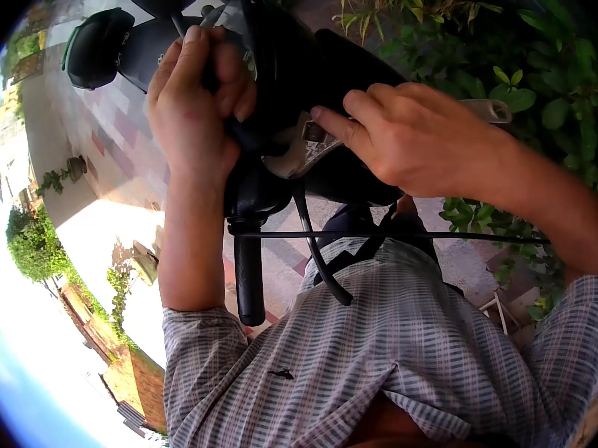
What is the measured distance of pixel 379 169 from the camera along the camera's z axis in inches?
5.67

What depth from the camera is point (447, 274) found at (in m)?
1.334

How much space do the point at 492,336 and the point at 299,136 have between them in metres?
0.290

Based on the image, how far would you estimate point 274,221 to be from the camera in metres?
1.693

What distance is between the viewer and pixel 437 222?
3.839 feet

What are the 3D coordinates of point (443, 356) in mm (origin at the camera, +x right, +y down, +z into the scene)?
(135, 125, 158)

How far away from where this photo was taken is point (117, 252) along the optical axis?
2957 mm

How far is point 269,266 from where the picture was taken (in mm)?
2029

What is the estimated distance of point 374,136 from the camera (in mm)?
142

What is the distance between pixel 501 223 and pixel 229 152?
0.719 m

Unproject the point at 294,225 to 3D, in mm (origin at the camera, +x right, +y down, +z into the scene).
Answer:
(-29, 9, 1627)

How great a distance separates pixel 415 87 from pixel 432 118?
0.098 ft

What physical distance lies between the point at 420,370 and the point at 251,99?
26.8 centimetres

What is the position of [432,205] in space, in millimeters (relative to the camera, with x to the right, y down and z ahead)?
(788, -111, 1196)

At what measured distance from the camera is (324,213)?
4.908 ft

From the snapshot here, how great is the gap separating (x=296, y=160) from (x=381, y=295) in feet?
0.649

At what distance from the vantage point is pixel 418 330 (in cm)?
19.4

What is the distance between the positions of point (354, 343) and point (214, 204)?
0.647 feet
